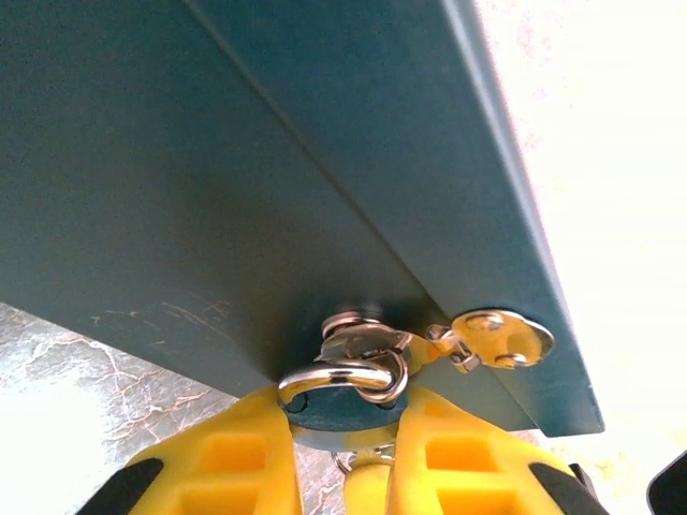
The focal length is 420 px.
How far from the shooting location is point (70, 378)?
0.126m

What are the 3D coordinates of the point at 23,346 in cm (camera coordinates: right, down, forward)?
(-8.8, 2.4, 11.6)

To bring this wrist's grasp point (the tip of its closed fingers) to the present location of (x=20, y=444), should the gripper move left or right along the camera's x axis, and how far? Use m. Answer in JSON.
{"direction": "left", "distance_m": 0.092}

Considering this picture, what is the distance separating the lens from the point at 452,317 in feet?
0.221

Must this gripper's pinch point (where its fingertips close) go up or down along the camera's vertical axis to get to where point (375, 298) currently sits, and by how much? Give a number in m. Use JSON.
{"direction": "up", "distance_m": 0.028}

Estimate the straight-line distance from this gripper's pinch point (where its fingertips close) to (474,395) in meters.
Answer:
0.035

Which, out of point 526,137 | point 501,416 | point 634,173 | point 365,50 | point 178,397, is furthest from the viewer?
point 634,173

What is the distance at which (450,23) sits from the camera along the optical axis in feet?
0.112

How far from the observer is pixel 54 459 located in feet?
0.414

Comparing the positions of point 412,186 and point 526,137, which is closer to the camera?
point 412,186

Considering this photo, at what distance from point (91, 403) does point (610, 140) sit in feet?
2.080

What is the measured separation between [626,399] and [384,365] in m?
0.593

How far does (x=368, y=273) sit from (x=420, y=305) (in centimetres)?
1.2

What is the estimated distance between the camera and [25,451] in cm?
12.0

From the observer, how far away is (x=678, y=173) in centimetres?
50.1

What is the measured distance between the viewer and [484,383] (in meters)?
0.098

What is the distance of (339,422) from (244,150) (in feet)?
0.184

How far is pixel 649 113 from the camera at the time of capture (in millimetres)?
522

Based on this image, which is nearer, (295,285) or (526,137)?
(295,285)

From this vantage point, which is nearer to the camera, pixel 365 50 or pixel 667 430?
pixel 365 50

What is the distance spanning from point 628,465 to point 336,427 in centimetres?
61.7

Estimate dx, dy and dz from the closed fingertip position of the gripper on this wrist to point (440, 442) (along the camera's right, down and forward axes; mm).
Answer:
(16, -4, -24)

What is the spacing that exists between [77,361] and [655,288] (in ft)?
1.978

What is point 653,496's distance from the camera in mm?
139

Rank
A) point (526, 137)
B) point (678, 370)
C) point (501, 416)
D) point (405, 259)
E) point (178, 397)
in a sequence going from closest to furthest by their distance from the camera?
point (405, 259) → point (501, 416) → point (178, 397) → point (526, 137) → point (678, 370)

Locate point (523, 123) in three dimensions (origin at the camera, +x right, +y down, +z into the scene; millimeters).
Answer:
(165, -120, 375)

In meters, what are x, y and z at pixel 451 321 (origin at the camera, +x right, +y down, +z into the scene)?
(0.018, 0.010, 0.069)
